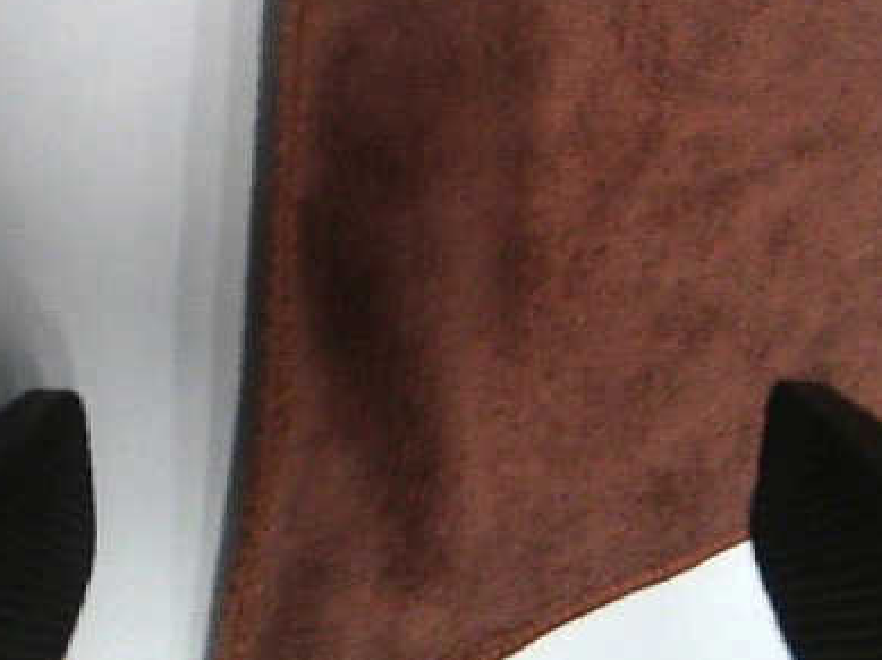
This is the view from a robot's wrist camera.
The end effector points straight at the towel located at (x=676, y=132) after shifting 4.5 centimeters to the right and 1.2 centimeters up.
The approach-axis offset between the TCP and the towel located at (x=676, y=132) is 7.7 centimeters.
